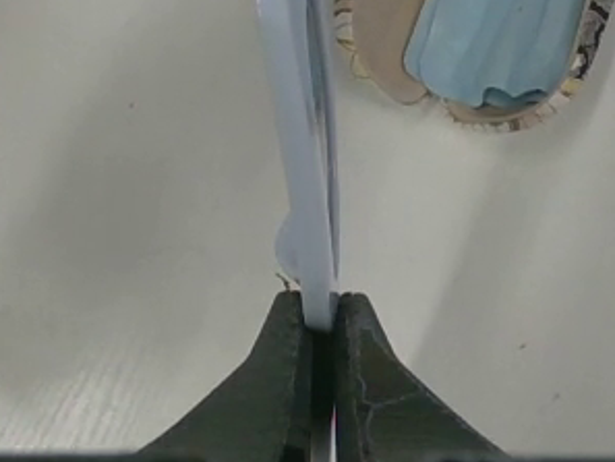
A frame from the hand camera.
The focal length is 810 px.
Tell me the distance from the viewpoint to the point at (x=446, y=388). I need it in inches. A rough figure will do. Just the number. 11
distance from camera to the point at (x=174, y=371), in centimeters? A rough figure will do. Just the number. 28
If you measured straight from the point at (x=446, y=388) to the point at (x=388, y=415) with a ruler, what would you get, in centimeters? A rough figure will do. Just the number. 20
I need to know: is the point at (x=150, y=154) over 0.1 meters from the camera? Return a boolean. True
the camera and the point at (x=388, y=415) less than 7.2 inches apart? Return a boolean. True
